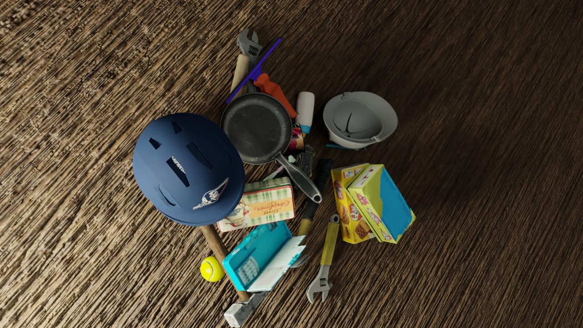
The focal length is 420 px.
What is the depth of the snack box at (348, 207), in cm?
128.4
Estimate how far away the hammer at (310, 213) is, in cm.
119.1
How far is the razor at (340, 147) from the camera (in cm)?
129.3
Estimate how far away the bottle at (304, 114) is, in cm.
120.4
